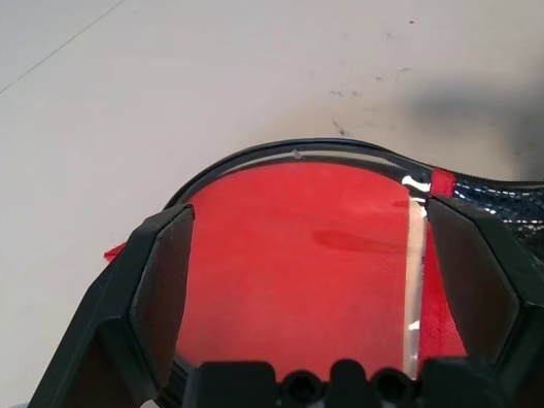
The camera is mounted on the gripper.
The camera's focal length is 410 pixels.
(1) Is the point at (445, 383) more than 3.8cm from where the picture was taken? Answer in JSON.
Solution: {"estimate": true}
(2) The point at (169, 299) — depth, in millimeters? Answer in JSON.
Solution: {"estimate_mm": 100}
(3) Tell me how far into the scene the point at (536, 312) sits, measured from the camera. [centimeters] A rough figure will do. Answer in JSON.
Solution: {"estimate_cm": 7}
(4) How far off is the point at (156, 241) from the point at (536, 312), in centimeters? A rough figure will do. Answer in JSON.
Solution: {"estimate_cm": 8}
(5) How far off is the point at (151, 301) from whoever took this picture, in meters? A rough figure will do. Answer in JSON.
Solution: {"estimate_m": 0.09}
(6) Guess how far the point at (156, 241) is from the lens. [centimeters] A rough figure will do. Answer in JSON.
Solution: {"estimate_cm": 10}
